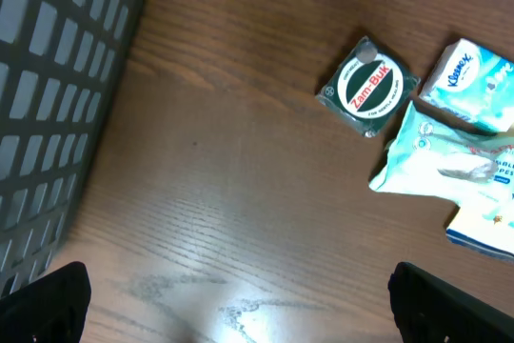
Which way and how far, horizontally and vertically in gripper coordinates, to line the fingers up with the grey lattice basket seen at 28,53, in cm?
The alignment correction needed for the grey lattice basket seen at 28,53 in the gripper's frame is 10.4cm to the left and 5.8cm up.
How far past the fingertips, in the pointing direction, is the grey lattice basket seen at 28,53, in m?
About 0.094m along the axis.
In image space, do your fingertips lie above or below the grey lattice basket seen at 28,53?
The fingertips appear below the grey lattice basket seen at 28,53 in the image.
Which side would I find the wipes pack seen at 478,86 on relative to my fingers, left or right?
The wipes pack seen at 478,86? right.
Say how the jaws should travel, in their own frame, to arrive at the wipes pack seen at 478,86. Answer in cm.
The TCP reaches the wipes pack seen at 478,86 after a tool-frame translation of 20.3cm to the right, 2.4cm up and 19.2cm forward.
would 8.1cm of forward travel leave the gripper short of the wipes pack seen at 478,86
Yes.
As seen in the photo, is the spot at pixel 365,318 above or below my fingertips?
In the photo, the spot at pixel 365,318 is below the fingertips.
